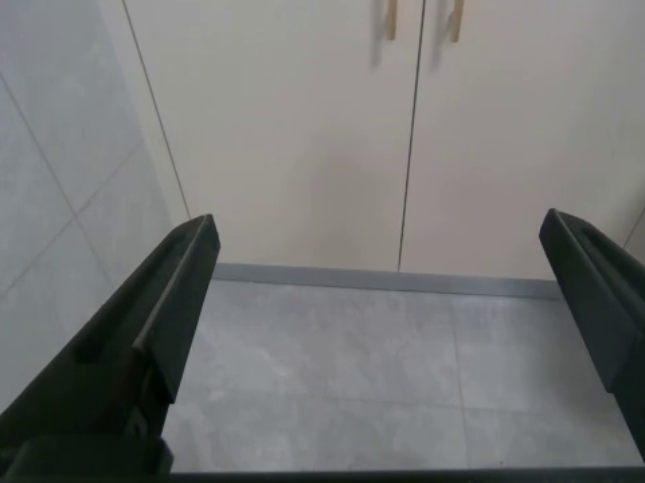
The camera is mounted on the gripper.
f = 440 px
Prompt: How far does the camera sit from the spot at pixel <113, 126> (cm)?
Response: Roughly 63.5 cm.

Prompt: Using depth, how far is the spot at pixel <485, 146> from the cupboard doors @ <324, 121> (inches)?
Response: About 10.0 in.

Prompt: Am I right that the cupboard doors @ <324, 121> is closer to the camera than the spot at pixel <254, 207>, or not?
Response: yes

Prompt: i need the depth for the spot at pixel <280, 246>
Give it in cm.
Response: The depth is 86.8 cm.

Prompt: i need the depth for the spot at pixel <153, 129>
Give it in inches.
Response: Close to 28.1 in.

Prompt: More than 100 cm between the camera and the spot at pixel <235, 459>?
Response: no

